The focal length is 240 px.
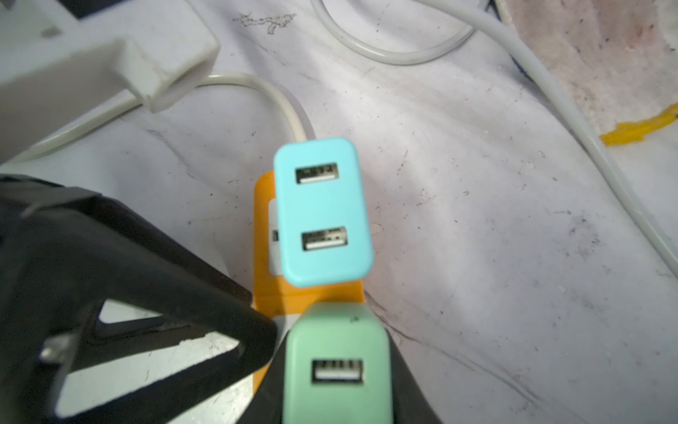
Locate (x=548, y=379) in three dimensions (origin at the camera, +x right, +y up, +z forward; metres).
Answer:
(0.109, -0.083, 0.121)

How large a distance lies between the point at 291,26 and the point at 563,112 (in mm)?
191

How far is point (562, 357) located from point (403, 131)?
5.64 inches

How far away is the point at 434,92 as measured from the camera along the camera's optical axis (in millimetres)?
165

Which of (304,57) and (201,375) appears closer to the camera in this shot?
(201,375)

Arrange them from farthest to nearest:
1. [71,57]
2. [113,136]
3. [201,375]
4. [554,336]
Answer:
1. [113,136]
2. [554,336]
3. [201,375]
4. [71,57]

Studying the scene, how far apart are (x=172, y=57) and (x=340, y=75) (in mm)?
118

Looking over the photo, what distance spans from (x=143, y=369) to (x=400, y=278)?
0.474 feet

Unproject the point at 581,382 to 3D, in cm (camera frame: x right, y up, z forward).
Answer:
(12.5, -8.4, 12.1)

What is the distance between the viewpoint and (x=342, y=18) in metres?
0.183

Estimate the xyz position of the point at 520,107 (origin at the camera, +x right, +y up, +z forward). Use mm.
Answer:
(126, 61, 161)

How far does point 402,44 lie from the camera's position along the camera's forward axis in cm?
17.5

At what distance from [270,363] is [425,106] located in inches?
6.35

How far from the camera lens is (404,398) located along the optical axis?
61 millimetres

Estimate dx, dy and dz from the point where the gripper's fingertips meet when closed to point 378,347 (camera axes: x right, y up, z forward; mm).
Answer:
(13, 15, -31)

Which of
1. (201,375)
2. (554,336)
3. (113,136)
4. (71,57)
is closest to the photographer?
(71,57)

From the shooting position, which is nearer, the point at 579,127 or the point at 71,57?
the point at 71,57

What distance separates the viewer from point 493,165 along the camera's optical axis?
5.93 inches

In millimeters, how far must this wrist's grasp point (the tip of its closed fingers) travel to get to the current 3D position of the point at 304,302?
18

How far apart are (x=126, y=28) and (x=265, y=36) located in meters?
0.135

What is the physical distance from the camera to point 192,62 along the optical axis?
7.9cm

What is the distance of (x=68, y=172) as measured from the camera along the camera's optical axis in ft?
0.505

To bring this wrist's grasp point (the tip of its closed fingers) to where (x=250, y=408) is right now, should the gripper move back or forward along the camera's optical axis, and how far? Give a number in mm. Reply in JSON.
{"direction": "back", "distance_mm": 31}

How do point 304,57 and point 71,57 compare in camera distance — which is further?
point 304,57

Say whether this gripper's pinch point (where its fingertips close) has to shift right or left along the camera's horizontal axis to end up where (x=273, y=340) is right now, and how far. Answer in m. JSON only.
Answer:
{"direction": "left", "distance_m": 0.023}

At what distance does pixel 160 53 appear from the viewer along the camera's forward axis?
0.072 meters

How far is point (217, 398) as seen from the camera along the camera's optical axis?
0.121 m
